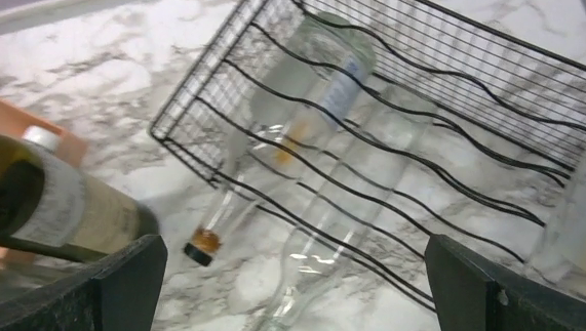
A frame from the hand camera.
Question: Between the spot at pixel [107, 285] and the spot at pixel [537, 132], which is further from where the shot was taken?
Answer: spot at pixel [537, 132]

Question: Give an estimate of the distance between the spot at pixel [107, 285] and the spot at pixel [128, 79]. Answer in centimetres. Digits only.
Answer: 48.1

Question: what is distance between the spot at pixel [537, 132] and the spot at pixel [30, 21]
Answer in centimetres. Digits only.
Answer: 63.0

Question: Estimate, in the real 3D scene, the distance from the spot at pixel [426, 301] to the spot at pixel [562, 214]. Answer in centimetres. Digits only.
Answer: 17.4

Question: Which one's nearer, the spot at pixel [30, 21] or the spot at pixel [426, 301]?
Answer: spot at pixel [426, 301]

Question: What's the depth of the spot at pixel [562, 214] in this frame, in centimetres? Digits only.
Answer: 26.3

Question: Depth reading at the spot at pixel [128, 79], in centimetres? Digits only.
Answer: 54.4

